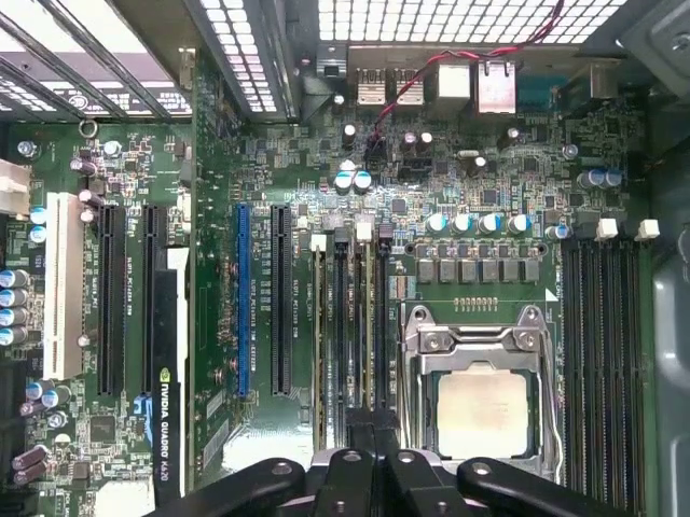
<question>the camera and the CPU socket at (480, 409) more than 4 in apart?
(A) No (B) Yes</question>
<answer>B</answer>
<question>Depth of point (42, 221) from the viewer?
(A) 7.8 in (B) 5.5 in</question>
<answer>A</answer>
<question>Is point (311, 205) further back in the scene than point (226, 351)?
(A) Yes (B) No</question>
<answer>A</answer>
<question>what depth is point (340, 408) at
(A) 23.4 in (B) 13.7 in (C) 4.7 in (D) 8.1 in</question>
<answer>D</answer>
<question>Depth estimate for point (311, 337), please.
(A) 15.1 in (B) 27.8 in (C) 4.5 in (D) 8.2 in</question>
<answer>D</answer>
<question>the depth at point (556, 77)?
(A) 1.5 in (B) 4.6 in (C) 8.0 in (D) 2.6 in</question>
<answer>C</answer>
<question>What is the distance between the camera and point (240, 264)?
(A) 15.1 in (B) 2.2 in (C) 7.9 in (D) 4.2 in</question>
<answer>C</answer>
